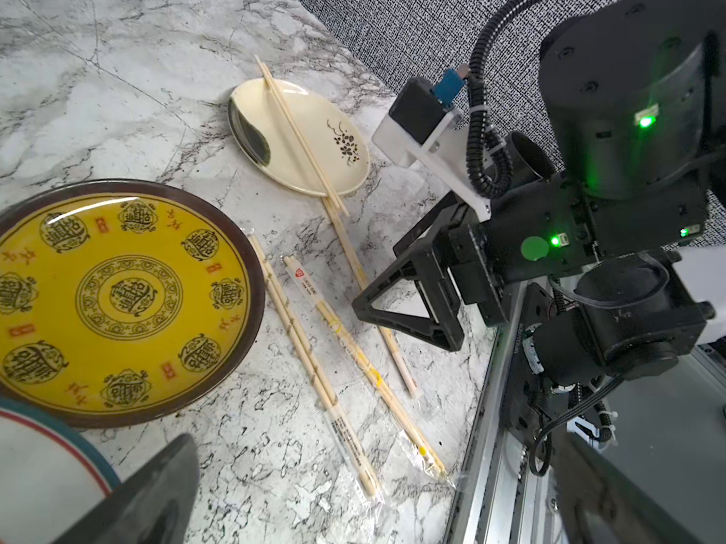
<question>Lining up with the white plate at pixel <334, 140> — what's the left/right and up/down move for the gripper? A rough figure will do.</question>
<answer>left by 4 cm / up by 1 cm</answer>
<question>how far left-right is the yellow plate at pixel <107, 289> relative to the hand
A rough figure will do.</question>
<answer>left by 15 cm</answer>
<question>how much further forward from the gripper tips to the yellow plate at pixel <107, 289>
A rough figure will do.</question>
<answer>11 cm</answer>
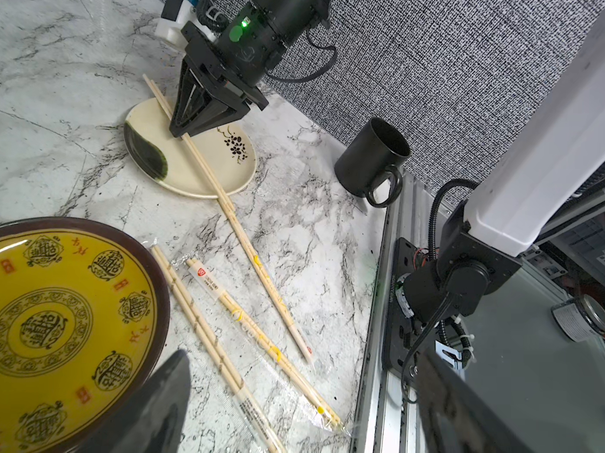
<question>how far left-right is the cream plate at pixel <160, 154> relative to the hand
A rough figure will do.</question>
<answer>left by 15 cm</answer>
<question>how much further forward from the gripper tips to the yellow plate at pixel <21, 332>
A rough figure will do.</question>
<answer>7 cm</answer>
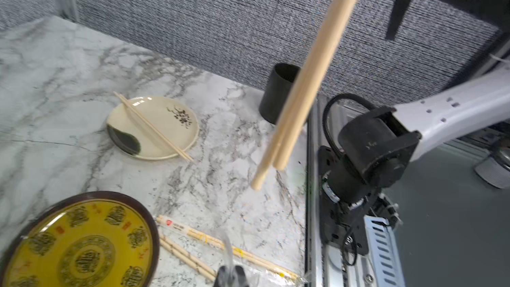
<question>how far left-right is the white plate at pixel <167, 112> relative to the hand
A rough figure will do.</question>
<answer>left by 11 cm</answer>
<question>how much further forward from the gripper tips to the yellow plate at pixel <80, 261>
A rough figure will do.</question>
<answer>11 cm</answer>
